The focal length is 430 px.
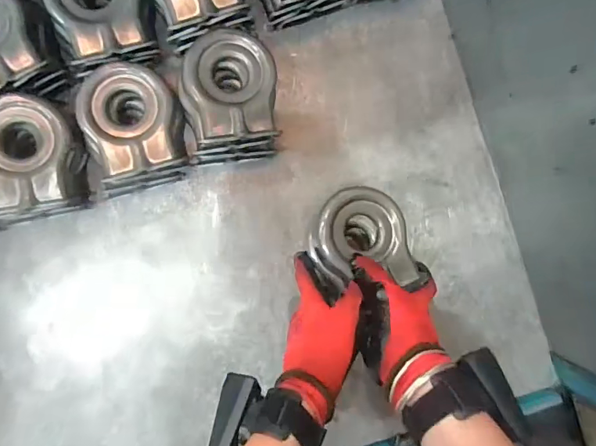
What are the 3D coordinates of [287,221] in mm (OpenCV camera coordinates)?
(-15, -4, 523)

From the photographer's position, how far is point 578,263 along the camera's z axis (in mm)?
444

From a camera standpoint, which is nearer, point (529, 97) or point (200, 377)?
point (529, 97)

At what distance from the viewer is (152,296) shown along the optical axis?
0.525 meters

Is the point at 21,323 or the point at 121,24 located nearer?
the point at 121,24

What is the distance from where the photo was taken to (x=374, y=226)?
1.567 ft

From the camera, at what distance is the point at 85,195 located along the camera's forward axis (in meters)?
0.502

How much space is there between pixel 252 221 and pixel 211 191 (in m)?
0.062

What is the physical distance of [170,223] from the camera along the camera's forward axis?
1.706 ft

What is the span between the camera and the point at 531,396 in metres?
0.560

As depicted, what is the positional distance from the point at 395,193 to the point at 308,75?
179mm

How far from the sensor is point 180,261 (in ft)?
1.724

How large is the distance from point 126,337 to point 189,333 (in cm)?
7.5

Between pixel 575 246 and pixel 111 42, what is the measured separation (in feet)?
1.666

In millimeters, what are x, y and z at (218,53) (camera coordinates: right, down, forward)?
(-85, -179, 433)

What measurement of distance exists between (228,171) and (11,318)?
31.1cm

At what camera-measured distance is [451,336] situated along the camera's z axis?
1.783ft

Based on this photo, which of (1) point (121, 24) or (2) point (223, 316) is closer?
(1) point (121, 24)

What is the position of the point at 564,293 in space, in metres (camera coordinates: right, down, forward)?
(0.283, 0.072, 0.483)

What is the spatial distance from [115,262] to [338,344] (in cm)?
29.5

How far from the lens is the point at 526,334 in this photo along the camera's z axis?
0.545 metres
